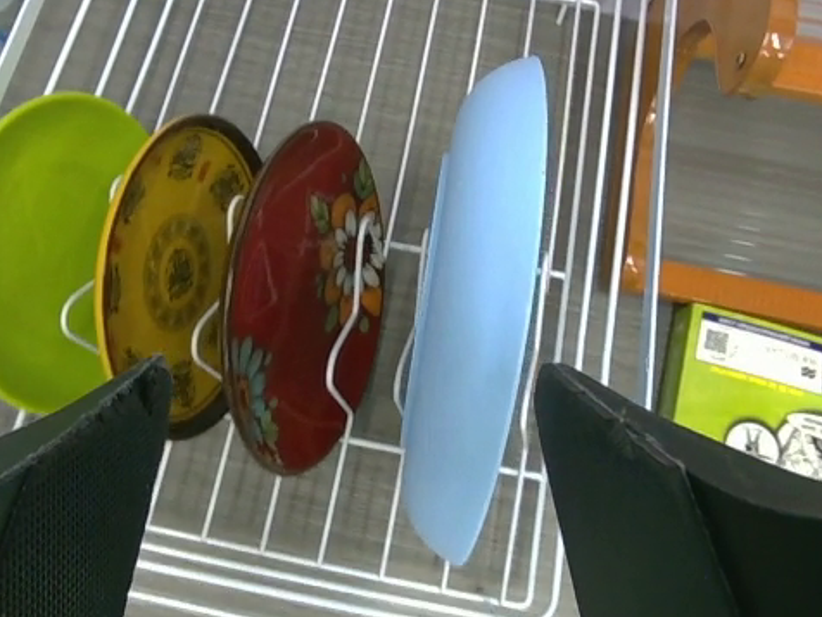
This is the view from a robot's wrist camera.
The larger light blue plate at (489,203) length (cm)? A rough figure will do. Roughly 17 centimetres.
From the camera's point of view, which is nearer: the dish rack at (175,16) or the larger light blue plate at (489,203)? It looks like the larger light blue plate is nearer.
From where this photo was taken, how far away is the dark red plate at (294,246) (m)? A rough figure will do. I'd estimate 0.28 metres.
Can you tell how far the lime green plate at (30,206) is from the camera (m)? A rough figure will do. I'd say 0.29 metres.
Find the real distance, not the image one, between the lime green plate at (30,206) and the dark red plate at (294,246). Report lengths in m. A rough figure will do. 0.11 metres
